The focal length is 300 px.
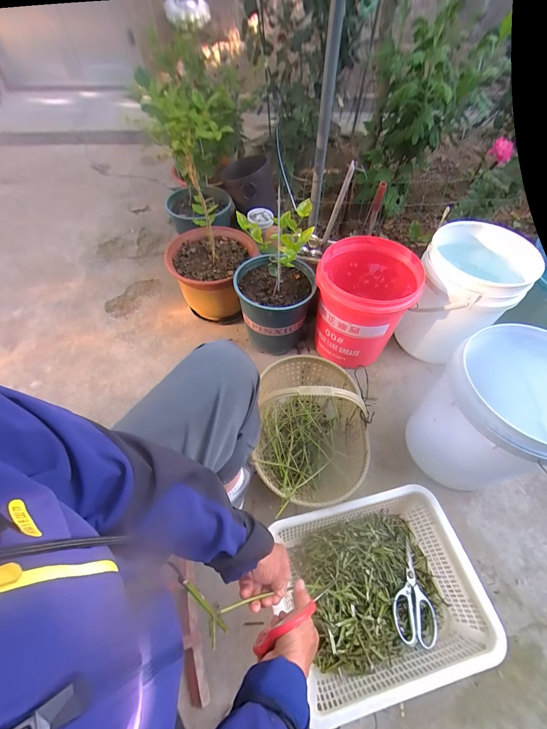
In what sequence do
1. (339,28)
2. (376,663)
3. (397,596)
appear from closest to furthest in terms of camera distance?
(376,663) → (397,596) → (339,28)

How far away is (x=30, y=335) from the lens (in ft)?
3.789

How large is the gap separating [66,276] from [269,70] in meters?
1.296

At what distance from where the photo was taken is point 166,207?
1.131 metres

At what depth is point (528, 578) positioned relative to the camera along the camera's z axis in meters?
0.694

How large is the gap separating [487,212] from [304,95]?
0.983 meters

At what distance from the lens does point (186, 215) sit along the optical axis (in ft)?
3.844

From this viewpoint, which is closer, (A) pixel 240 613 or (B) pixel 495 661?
(B) pixel 495 661

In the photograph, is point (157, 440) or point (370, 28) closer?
point (157, 440)

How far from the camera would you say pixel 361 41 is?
1454 mm

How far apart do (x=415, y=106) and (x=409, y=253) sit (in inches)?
24.94

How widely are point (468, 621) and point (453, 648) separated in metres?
0.065

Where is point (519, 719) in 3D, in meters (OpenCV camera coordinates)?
(0.487, 0.705, 0.555)

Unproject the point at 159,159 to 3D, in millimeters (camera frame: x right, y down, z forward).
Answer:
(-590, -1050, 1591)

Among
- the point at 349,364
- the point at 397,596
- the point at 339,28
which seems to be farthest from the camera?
the point at 349,364

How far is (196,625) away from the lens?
1.998 feet

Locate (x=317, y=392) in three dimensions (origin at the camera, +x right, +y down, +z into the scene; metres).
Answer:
(0.098, 0.066, 0.668)

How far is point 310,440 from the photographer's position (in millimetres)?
834

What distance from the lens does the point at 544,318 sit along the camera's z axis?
0.961 meters

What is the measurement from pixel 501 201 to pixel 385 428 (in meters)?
0.853

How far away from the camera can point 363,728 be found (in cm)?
54.7

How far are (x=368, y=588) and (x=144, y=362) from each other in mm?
958
